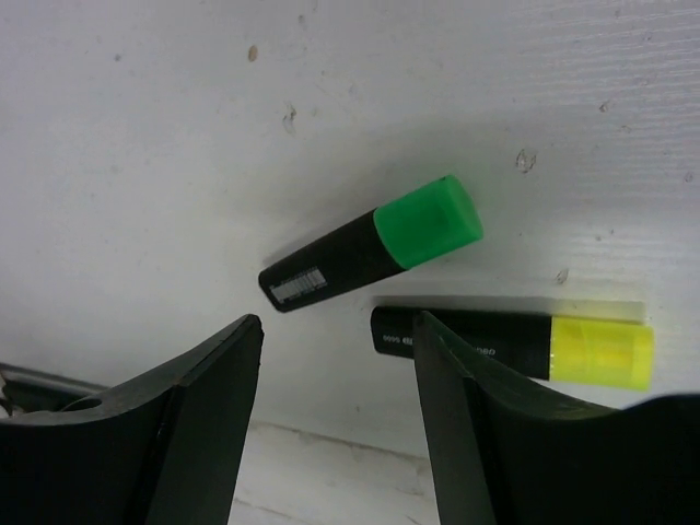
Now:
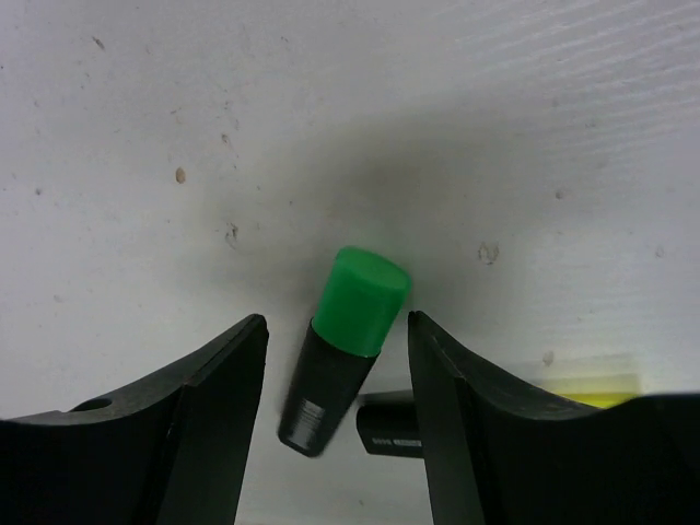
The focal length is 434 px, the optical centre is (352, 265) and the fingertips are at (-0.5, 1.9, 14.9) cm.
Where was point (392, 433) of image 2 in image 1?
[404, 331]
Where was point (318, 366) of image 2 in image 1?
[355, 253]
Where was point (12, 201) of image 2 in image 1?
[90, 66]
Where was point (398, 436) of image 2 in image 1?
[409, 335]
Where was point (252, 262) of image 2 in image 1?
[303, 148]
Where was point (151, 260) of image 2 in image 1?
[208, 138]
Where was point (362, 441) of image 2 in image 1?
[373, 338]
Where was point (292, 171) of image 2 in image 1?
[358, 58]
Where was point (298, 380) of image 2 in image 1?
[318, 247]
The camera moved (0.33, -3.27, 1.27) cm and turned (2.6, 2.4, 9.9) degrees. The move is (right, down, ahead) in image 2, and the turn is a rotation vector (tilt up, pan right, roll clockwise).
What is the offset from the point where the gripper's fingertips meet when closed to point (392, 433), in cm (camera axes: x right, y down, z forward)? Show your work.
Same point in image 1: (404, 331)
Lens distortion: small
Without the rotation = (404, 331) rotated by (-2.6, -2.4, -9.9) degrees = (398, 342)
Disparity in y = 342 − 433 = -91 px
Pixels from centre = 342 − 265 = 77 px
Depth = (focal length × move down − pixels from centre × move ahead) / disparity = (434 × (-3.27) − 77 × 1.27) / (-91) = (-1419.18 − 97.79) / (-91) = -1516.97 / (-91) = 16.7 cm
Right of the camera = (x − centre x) × depth / focal length = (392 − 352) × 16.7 / 434 = 1.5 cm
Down from the camera = (y − centre y) × depth / focal length = (433 − 265) × 16.7 / 434 = 6.5 cm
Offset = (right, down, depth) − fingertips = (1.5, 6.5, 16.7) − (-0.5, 1.9, 14.9) = (2.0, 4.6, 1.8) cm
Between the fingers? no
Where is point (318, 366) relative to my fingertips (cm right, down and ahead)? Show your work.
Same point in image 1: (355, 253)
Lens distortion: small
Without the rotation = (355, 253) rotated by (-2.6, -2.4, -9.9) degrees = (336, 274)
Disparity in y = 274 − 366 = -92 px
Pixels from centre = 274 − 265 = 9 px
Depth = (focal length × move down − pixels from centre × move ahead) / disparity = (434 × (-3.27) − 9 × 1.27) / (-92) = (-1419.18 − 11.43) / (-92) = -1430.61 / (-92) = 15.6 cm
Right of the camera = (x − centre x) × depth / focal length = (318 − 352) × 15.6 / 434 = -1.2 cm
Down from the camera = (y − centre y) × depth / focal length = (366 − 265) × 15.6 / 434 = 3.6 cm
Offset = (right, down, depth) − fingertips = (-1.2, 3.6, 15.6) − (-0.5, 1.9, 14.9) = (-0.7, 1.7, 0.7) cm
Between the fingers? maybe
